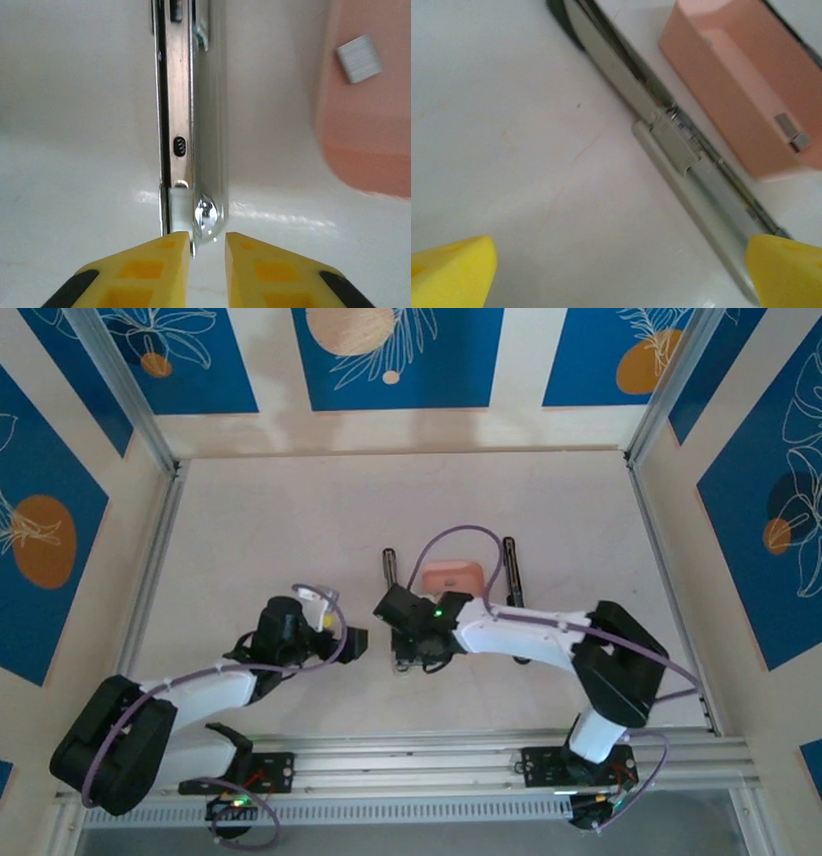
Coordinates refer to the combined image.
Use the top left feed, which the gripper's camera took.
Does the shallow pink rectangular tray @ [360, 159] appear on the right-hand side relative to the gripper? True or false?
True
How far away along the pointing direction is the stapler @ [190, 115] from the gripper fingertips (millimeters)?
Something like 35 mm.
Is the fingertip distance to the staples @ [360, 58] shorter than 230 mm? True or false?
True
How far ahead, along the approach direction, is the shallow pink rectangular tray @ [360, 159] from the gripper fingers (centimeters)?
3.7 cm in the pointing direction.
